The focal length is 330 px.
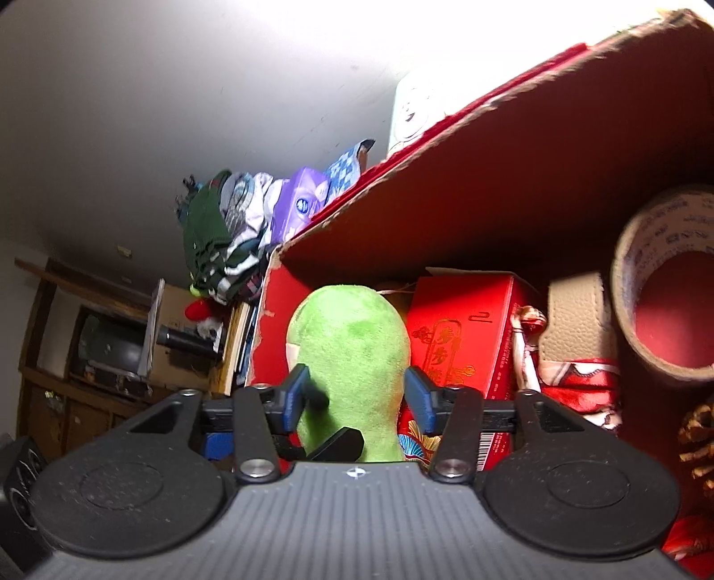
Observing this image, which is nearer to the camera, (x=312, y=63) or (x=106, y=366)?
(x=312, y=63)

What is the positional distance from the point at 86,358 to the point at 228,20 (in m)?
3.93

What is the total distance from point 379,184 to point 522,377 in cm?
12.0

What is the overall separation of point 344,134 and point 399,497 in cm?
71.7

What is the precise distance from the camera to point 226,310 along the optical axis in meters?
0.90

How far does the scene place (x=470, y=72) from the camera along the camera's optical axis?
1.029ft

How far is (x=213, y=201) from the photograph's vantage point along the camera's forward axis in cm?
64.2

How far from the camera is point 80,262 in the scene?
1.67 m

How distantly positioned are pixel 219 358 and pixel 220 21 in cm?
79.9

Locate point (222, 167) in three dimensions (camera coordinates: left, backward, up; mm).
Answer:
(365, -804, 330)

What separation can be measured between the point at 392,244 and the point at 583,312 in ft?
0.40

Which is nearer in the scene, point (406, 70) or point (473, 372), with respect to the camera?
point (473, 372)

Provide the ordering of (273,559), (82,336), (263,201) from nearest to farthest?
(273,559) → (263,201) → (82,336)

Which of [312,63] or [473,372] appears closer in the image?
[473,372]

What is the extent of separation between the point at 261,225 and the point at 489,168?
1.882 ft

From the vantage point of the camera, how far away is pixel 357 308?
0.16m

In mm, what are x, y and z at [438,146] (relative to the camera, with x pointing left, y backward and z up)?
(-35, -134, 63)

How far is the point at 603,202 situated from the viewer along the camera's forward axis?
0.420 feet

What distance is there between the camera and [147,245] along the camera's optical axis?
1.33 metres

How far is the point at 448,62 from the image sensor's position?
0.37 m

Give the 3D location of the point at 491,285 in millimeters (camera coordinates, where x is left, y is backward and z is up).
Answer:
(-77, -182, 3)

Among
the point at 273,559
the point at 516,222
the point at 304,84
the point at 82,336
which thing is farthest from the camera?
the point at 82,336

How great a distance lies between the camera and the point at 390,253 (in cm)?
21.7
